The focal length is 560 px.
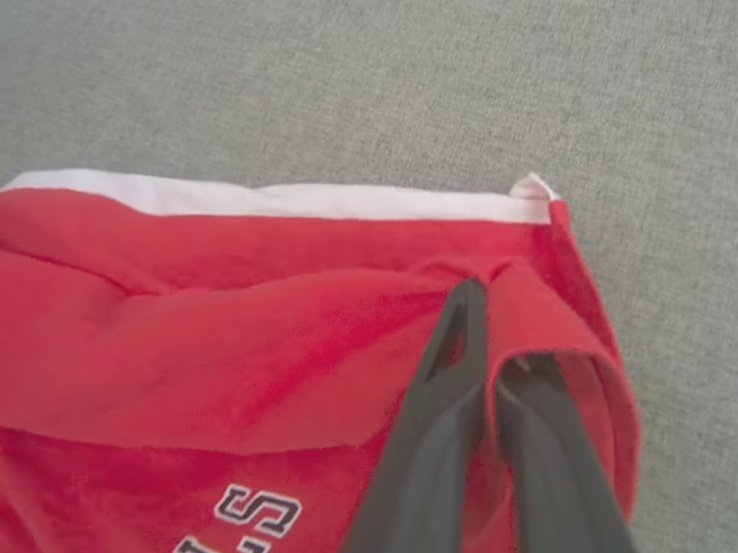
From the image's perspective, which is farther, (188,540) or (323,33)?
(323,33)

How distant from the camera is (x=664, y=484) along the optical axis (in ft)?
0.465

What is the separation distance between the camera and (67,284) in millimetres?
187

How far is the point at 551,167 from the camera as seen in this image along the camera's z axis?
0.559ft

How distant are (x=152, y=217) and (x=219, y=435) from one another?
0.272 ft

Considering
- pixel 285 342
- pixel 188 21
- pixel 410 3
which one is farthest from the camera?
pixel 188 21

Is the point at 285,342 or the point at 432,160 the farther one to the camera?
the point at 432,160

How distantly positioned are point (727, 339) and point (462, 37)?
0.440ft

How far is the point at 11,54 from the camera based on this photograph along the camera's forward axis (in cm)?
25.6

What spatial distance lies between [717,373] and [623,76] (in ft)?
0.328

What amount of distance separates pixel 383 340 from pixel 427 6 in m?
0.132

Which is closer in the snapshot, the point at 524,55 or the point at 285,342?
the point at 285,342

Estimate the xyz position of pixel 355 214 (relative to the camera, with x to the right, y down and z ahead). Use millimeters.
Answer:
(-4, -19, 175)

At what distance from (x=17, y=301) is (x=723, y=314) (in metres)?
0.210

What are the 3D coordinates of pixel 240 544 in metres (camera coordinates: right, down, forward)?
(-0.030, 0.064, 0.143)

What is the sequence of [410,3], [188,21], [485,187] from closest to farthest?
[485,187]
[410,3]
[188,21]

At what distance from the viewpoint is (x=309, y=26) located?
8.40 inches

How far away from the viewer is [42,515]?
17.1 centimetres

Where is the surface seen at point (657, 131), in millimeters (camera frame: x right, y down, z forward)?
(92, -47, 163)

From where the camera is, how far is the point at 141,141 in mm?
221

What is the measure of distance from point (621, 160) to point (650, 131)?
0.047 ft

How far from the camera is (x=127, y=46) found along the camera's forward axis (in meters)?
0.237

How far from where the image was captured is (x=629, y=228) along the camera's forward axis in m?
0.159
